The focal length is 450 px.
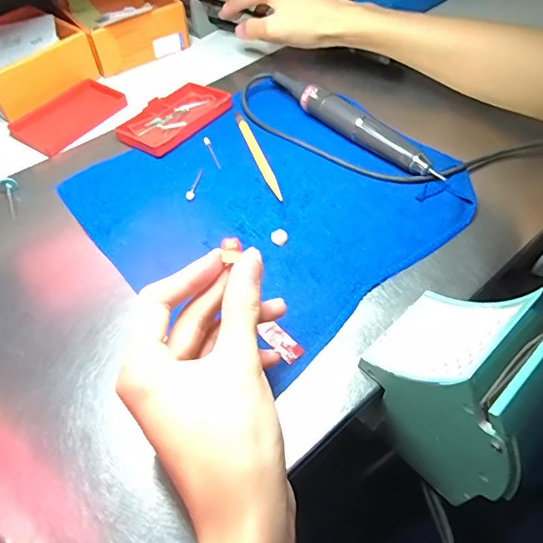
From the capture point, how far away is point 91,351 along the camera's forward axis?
30.5 centimetres

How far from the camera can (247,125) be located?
44.3cm

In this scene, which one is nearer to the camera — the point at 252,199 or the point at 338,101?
the point at 252,199

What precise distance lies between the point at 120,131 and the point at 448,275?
1.085 ft

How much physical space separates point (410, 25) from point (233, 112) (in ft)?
0.617

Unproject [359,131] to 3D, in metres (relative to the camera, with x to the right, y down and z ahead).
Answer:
(0.082, -0.130, 0.414)

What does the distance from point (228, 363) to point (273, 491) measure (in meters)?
0.059

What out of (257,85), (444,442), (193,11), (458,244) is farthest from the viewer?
(193,11)

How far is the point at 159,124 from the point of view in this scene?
455 millimetres

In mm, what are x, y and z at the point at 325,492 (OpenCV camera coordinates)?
(49, 200, 402)

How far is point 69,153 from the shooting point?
44.4cm

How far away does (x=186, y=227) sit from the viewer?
0.366m

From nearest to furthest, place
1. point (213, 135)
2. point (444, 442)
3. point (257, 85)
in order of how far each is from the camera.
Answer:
1. point (444, 442)
2. point (213, 135)
3. point (257, 85)

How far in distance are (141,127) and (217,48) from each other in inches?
7.55

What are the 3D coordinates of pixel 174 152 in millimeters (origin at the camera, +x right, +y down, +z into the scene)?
(-94, -115, 430)

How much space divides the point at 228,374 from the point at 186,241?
17.1cm

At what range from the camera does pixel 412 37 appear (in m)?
0.426

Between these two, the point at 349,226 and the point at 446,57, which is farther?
the point at 446,57

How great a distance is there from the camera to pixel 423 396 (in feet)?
0.836

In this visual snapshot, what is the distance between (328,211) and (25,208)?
27.2 centimetres

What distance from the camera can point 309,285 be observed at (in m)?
0.331

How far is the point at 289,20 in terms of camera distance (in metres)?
0.469

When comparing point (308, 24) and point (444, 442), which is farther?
point (308, 24)
